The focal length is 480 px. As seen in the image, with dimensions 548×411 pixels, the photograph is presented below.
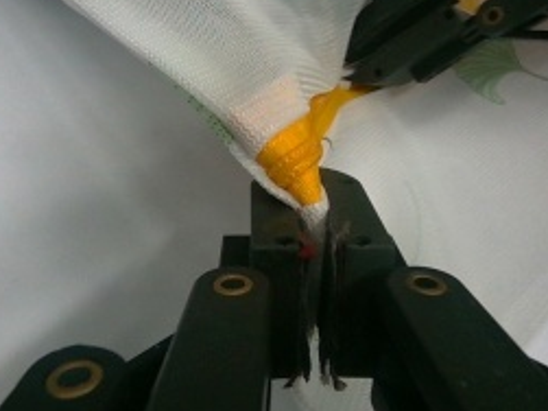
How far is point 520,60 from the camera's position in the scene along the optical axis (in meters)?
0.206

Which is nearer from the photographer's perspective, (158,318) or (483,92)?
(158,318)

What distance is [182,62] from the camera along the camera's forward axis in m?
0.095

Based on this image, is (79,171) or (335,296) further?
(79,171)

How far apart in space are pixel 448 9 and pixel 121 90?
0.107 m

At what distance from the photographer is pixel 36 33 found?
0.479 ft

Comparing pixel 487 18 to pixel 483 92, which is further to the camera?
pixel 483 92

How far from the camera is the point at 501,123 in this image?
0.630ft

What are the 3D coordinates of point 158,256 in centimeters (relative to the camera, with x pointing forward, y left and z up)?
(12.9, 3.2, -1.4)

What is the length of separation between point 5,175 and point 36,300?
0.036 m

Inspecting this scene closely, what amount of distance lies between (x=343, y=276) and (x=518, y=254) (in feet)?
0.390

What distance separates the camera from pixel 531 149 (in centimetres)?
19.1

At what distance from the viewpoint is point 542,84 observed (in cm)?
20.5

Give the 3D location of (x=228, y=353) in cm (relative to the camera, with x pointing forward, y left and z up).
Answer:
(6.0, 0.6, -1.9)

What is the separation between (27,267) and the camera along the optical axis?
121mm

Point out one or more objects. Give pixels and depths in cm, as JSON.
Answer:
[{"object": "orange zipper", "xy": [295, 156], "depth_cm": 9.4}]

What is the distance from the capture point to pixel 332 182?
0.353ft

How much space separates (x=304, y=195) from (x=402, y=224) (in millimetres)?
76
